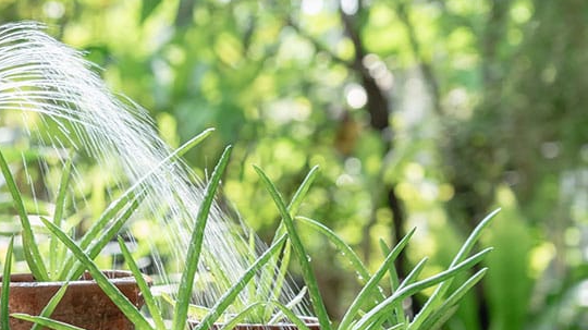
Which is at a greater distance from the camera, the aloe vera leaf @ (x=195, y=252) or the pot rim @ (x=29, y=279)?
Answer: the pot rim
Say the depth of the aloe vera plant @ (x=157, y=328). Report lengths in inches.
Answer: 51.2in
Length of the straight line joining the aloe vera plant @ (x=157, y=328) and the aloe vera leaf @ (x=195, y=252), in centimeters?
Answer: 7.3cm
